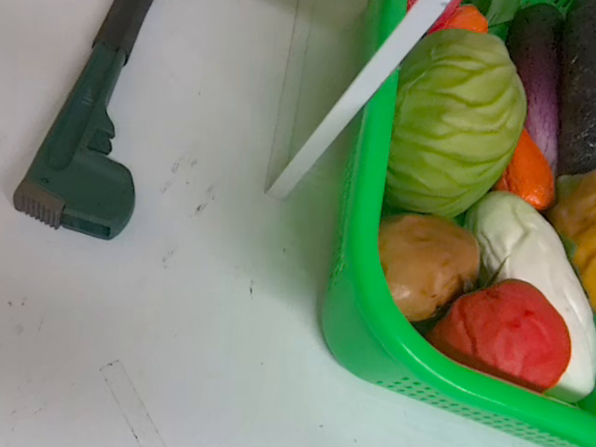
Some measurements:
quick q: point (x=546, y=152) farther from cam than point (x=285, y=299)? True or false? True
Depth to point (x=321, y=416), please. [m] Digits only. 0.350
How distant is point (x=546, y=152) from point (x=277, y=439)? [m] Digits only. 0.281
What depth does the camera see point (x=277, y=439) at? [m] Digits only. 0.331
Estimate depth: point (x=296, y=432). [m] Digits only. 0.339
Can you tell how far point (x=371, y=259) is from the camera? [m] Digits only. 0.289
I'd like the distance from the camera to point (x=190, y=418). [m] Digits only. 0.313
